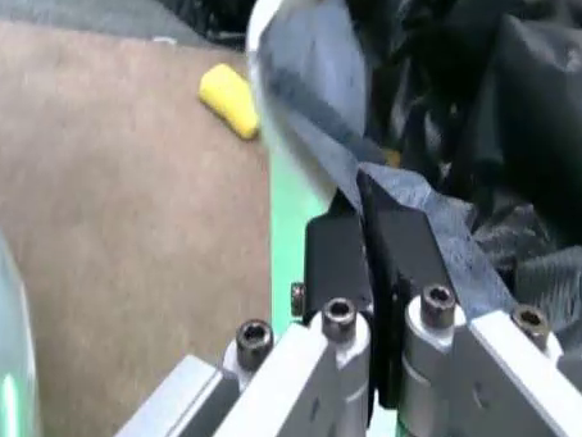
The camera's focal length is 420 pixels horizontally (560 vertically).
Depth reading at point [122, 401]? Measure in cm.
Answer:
Maybe 42.4cm.
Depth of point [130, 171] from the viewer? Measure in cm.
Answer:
56.9cm.
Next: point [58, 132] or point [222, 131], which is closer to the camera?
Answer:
It's point [58, 132].
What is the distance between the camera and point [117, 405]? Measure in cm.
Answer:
Around 42.1cm.
